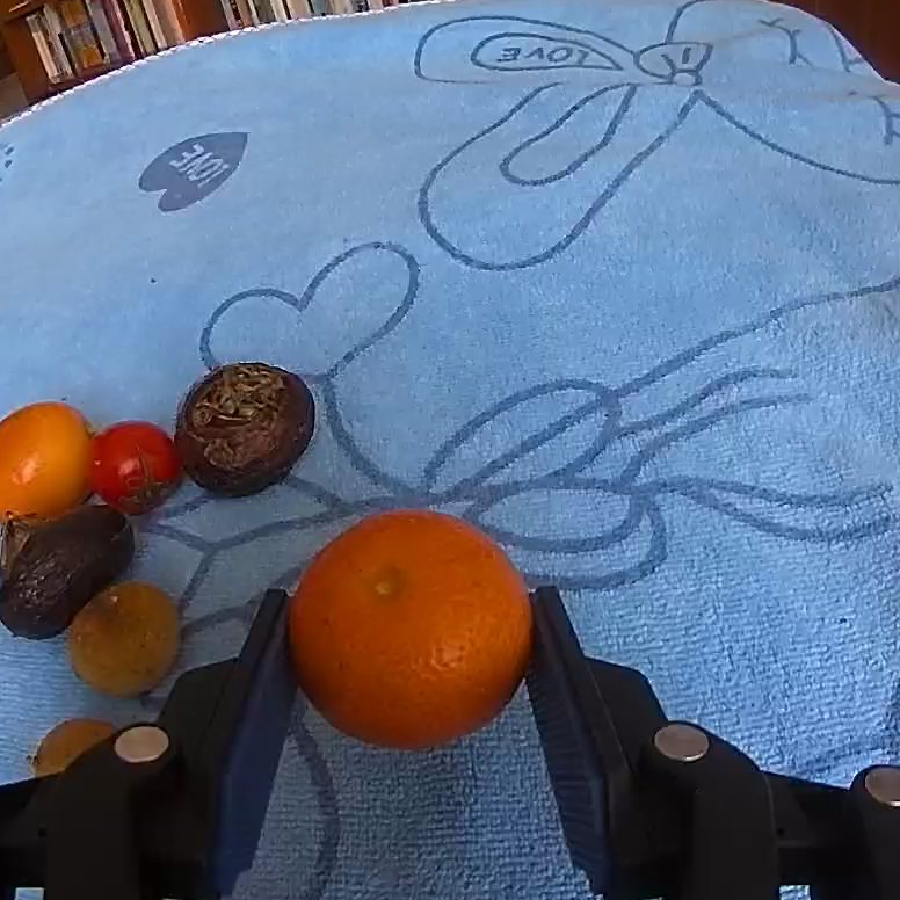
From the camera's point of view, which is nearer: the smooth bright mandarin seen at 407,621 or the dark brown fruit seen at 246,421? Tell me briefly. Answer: The smooth bright mandarin, I think.
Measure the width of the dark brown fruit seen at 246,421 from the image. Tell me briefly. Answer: 3.7 cm or so.
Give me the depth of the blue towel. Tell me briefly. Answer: The depth is 18.0 cm.
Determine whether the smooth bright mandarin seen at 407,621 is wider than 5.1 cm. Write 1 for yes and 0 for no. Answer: 0
